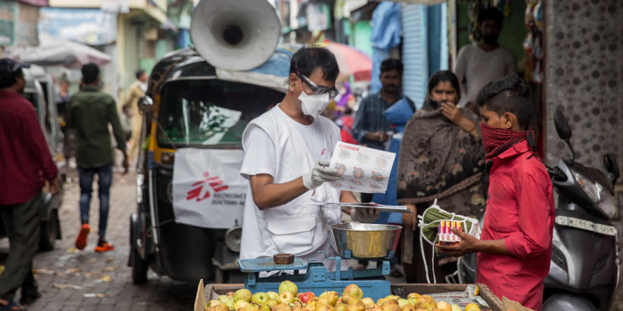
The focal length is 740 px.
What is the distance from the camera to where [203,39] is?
561 cm

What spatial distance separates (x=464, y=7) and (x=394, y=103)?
7.90 ft

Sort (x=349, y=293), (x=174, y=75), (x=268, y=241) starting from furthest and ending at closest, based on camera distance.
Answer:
(x=174, y=75), (x=268, y=241), (x=349, y=293)

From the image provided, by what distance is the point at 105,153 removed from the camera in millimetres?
8696

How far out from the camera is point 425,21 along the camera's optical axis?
43.6 feet

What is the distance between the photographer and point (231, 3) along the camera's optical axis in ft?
18.3

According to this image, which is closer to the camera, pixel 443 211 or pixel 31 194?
pixel 443 211

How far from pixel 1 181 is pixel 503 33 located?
5.47m

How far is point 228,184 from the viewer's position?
581 centimetres

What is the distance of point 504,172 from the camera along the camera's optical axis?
3.22 metres

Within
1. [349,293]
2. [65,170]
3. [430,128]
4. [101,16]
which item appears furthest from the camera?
[101,16]

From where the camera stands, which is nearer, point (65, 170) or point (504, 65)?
point (504, 65)

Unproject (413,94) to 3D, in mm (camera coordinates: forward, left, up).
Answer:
(14627, -2003, 1210)

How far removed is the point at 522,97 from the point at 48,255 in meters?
7.10

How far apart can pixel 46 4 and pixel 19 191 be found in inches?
445

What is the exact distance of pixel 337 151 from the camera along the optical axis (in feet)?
10.1

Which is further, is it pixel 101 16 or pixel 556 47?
pixel 101 16

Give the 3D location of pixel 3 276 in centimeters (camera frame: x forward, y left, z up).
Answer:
(628, 258, -101)

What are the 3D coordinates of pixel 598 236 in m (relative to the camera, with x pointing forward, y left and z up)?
(3.77, -1.46, -0.41)

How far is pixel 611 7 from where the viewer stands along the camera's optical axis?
18.2ft

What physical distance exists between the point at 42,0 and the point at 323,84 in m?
14.0

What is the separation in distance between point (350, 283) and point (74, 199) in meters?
11.3

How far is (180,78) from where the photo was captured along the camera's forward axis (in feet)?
20.3
